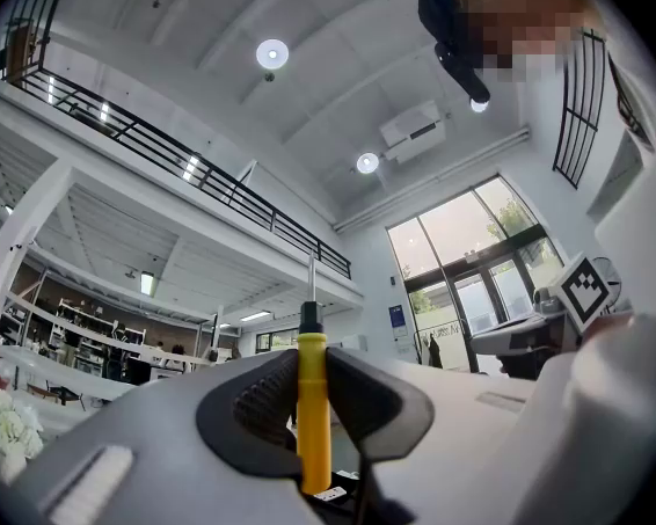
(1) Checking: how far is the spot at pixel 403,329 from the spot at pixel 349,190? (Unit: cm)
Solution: 444.8 centimeters
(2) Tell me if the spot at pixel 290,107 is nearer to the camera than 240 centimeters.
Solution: No
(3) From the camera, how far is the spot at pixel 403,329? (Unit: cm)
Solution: 359.7 centimeters
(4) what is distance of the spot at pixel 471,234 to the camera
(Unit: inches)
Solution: 143.7 inches
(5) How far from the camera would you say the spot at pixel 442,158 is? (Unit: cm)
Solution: 428.6 centimeters
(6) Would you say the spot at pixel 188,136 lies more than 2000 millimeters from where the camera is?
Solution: Yes
